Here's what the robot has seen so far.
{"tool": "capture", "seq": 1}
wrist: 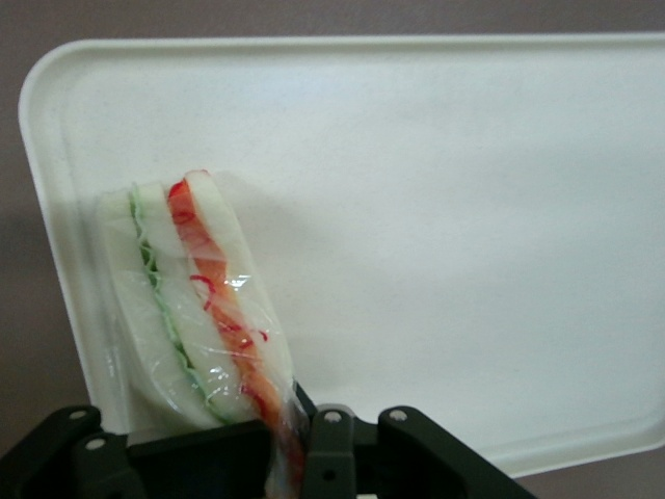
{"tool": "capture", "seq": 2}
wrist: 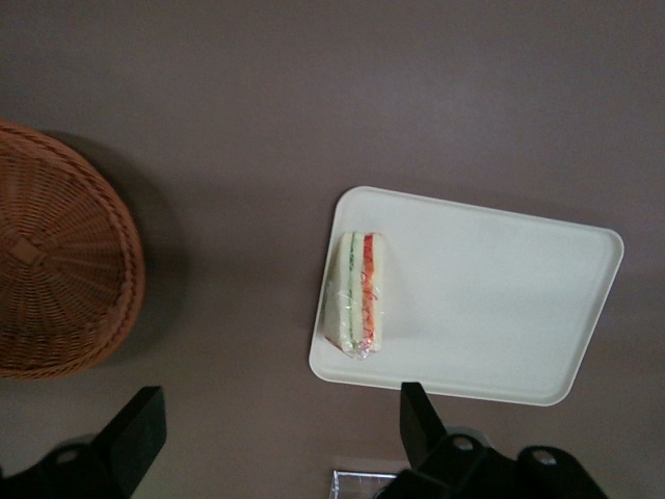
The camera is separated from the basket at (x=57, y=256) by 471 mm.
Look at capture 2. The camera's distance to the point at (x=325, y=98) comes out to 453 mm.
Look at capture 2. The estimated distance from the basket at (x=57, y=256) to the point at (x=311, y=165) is 317 mm.
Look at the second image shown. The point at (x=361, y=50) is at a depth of 441 mm.
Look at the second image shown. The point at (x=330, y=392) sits 562 mm from the camera.
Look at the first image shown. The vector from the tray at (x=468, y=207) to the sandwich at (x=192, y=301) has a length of 155 mm.
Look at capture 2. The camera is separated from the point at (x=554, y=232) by 511 mm.
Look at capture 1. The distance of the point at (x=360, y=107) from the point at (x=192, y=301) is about 124 mm.
